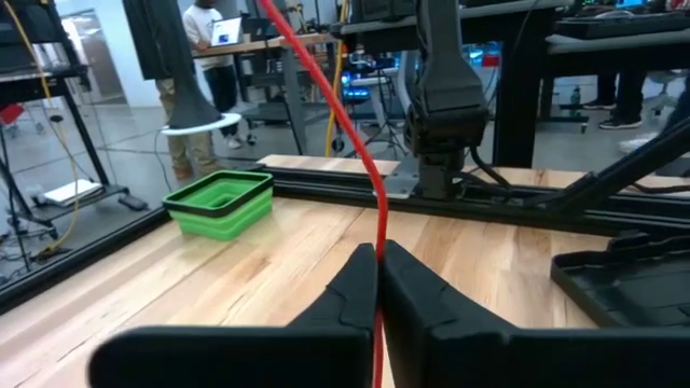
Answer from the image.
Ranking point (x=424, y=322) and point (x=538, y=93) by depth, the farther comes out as point (x=538, y=93).
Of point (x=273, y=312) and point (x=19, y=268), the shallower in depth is point (x=273, y=312).
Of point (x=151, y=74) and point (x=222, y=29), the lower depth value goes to point (x=151, y=74).
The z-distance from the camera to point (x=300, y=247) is 16.3 in.
